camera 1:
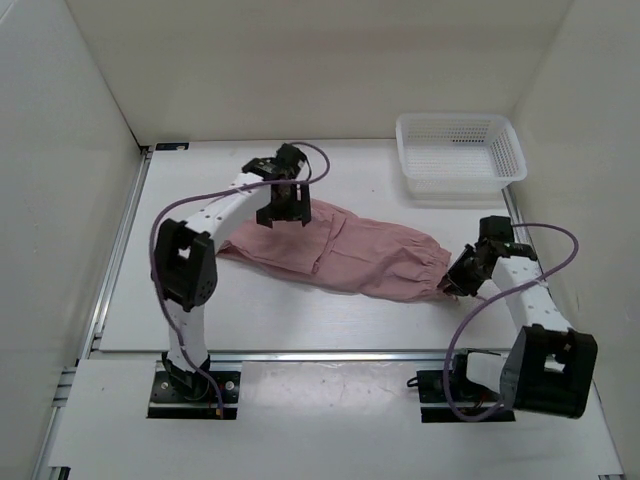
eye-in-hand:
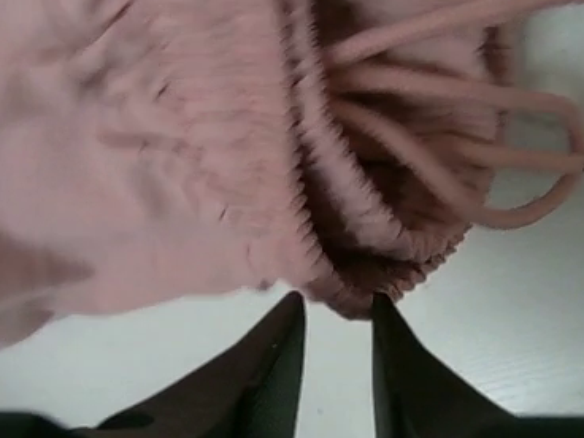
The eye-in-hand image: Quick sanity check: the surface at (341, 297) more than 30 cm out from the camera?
No.
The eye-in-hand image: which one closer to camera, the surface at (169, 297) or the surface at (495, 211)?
The surface at (495, 211).
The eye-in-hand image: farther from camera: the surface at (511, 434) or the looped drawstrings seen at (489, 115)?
The looped drawstrings seen at (489, 115).
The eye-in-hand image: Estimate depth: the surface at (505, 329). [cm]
21 cm.
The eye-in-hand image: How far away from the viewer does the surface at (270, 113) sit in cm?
13 cm.
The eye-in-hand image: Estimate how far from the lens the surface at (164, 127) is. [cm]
16 cm.
